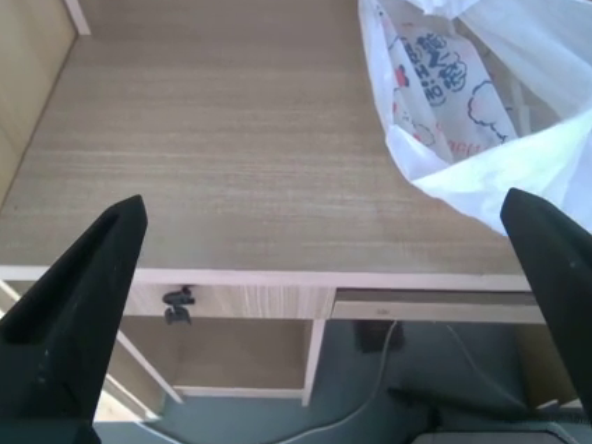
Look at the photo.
distance camera to the bag at (489,94):
18 in
depth separation pixel (570,240) to pixel (455,398):
35 in
true distance pixel (157,88) to the bag at (489,94):
13 in
pixel (387,366) depth (from camera):
40 in
lens-to-pixel (6,76) distance:
16 in
measured depth of pixel (281,268):
15 in
pixel (95,92) depth (from camera):
19 in
